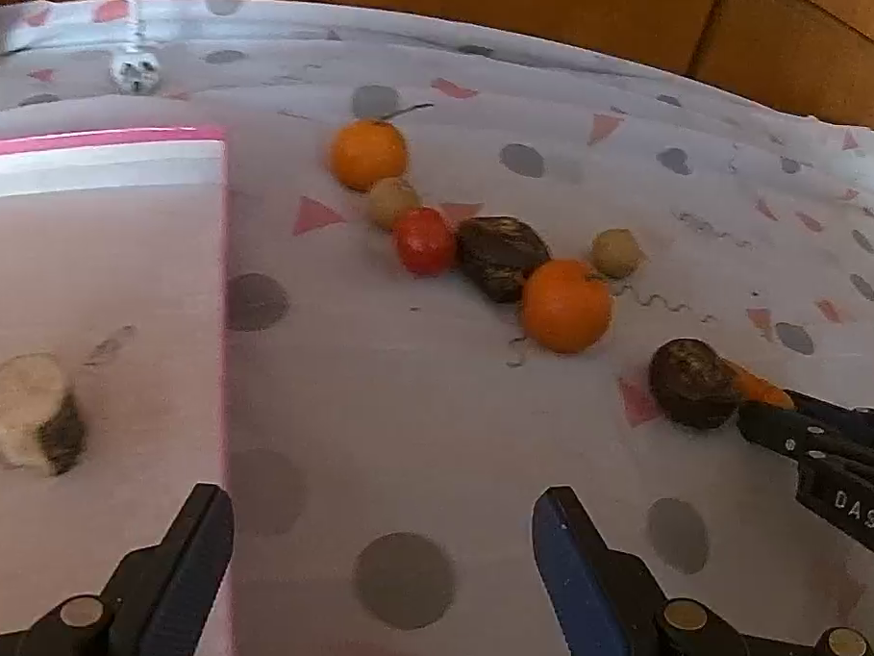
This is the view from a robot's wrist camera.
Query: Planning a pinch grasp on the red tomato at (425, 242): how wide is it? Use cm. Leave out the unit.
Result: 2.5
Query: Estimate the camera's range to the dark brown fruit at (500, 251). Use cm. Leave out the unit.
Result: 24.9
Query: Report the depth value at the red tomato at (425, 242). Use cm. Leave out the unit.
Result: 24.6
